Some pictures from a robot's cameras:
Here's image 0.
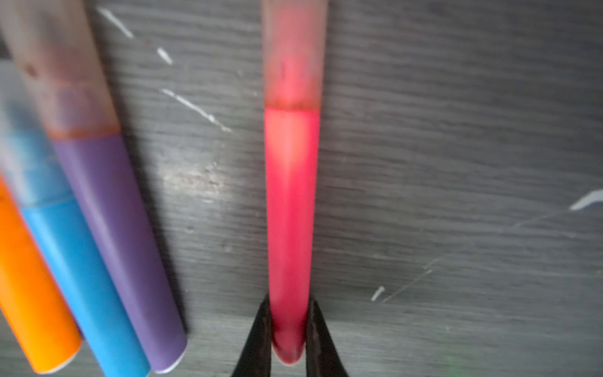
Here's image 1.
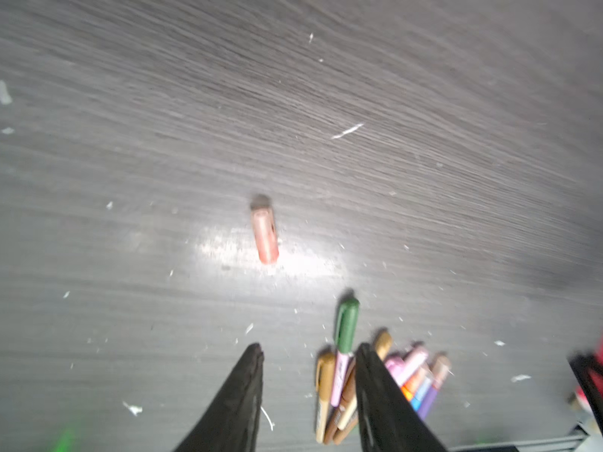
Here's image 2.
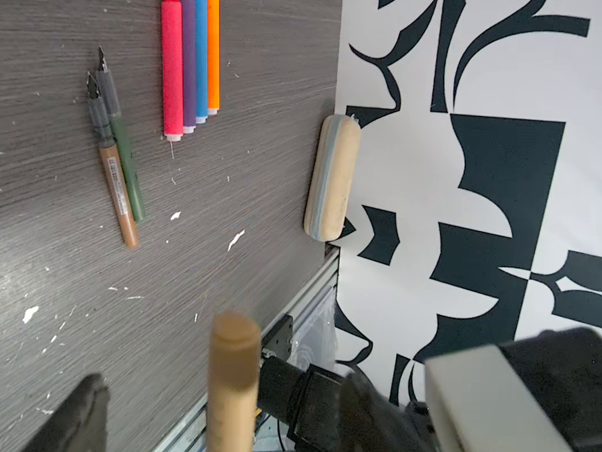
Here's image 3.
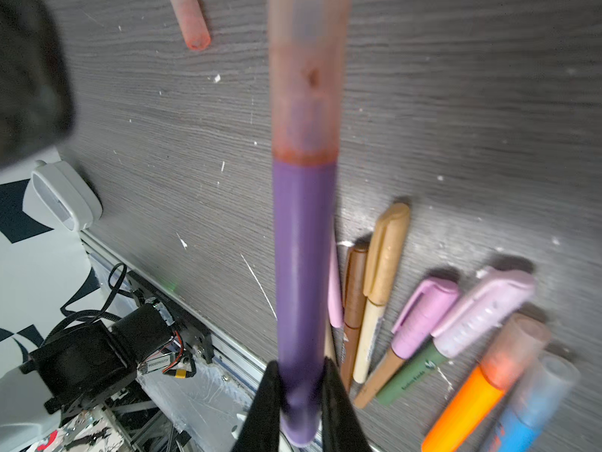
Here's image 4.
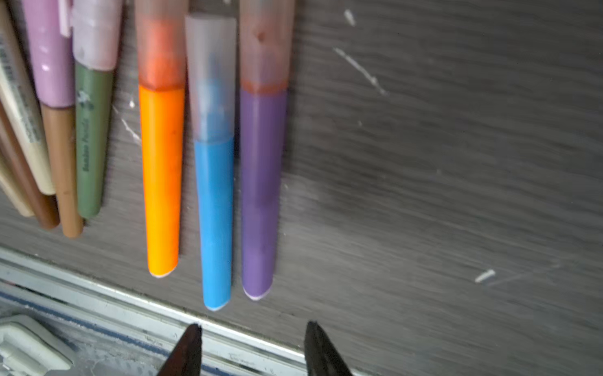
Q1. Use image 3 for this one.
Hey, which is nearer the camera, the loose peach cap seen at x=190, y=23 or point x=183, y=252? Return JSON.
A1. {"answer": "loose peach cap seen at x=190, y=23"}

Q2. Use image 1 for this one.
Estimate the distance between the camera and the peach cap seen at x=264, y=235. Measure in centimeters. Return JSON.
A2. {"answer_cm": 17.8}

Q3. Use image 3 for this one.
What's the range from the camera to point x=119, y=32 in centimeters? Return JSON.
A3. {"answer_cm": 21.1}

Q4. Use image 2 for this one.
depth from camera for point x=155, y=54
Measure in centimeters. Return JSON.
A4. {"answer_cm": 26.6}

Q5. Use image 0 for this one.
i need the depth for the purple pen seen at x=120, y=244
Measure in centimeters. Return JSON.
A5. {"answer_cm": 6.8}

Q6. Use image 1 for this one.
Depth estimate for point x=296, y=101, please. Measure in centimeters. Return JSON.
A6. {"answer_cm": 15.8}

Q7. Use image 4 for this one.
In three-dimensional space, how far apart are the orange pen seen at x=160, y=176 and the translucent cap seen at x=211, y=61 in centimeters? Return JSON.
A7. {"answer_cm": 4.8}

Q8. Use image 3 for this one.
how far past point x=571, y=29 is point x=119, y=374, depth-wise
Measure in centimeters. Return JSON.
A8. {"answer_cm": 22.0}

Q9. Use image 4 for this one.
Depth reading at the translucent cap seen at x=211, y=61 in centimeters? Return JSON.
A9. {"answer_cm": 7.8}

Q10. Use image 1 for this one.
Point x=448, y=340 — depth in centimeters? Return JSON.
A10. {"answer_cm": 29.8}

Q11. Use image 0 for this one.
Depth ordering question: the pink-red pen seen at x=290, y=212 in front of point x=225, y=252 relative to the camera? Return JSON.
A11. {"answer": true}

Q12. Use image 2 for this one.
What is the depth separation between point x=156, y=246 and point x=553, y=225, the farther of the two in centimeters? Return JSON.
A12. {"answer_cm": 31.6}

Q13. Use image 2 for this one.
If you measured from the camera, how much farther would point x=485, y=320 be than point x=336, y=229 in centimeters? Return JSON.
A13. {"answer_cm": 11.4}

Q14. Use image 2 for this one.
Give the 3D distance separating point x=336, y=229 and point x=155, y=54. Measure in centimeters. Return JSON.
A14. {"answer_cm": 39.4}

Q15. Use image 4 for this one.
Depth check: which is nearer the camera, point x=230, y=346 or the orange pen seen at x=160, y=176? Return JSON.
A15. {"answer": "orange pen seen at x=160, y=176"}

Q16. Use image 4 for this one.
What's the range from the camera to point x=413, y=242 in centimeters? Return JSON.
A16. {"answer_cm": 12.2}

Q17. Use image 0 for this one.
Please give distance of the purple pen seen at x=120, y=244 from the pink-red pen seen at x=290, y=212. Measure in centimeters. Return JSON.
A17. {"answer_cm": 5.6}

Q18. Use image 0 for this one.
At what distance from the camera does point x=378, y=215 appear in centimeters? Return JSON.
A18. {"answer_cm": 7.6}

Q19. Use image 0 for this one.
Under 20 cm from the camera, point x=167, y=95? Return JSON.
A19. {"answer": true}

